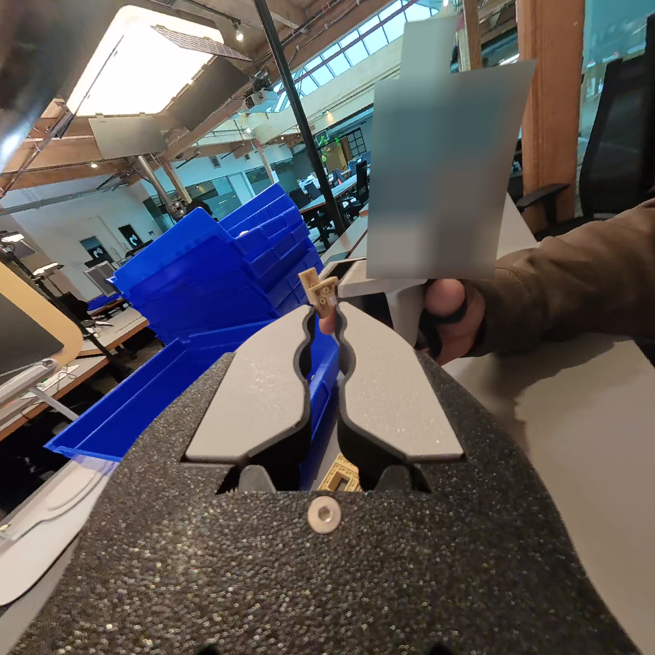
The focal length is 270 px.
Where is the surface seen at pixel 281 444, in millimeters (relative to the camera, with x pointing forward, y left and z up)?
(67, 11, -28)

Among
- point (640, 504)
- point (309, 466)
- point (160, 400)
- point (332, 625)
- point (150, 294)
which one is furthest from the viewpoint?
point (150, 294)

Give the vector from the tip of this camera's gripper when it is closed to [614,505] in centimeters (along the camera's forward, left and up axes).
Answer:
(3.3, -18.6, -12.4)

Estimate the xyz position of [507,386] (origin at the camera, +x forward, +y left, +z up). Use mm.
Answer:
(277, -182, -59)

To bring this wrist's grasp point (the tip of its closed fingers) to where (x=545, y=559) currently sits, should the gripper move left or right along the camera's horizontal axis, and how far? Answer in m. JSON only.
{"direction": "right", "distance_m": 0.038}

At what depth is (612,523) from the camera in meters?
0.171

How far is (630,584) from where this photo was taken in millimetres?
149

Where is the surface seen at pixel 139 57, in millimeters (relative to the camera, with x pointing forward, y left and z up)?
(471, 323, 463)

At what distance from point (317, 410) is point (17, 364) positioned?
17.37 inches

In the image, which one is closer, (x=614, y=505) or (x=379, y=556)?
(x=379, y=556)

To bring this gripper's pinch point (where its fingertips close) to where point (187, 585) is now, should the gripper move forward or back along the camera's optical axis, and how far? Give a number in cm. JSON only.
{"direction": "back", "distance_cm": 10.2}

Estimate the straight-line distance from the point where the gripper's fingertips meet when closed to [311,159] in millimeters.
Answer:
1524

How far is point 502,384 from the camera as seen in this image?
0.280m

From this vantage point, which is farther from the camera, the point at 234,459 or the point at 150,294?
the point at 150,294

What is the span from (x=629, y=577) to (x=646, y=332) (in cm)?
22.9

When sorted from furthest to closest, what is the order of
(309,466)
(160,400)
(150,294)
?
(150,294)
(160,400)
(309,466)

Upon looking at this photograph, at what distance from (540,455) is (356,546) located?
0.800 feet

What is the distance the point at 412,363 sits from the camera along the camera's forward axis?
0.090m

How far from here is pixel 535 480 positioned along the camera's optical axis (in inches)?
2.30

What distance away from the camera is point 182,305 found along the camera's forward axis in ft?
1.510

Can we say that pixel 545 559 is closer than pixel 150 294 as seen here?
Yes

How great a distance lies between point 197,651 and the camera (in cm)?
3.6

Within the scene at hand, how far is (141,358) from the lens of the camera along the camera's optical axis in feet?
9.134

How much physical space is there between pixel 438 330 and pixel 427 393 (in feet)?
0.468

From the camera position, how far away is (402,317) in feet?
0.512

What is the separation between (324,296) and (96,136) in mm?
755

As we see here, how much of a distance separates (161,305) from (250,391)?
478 mm
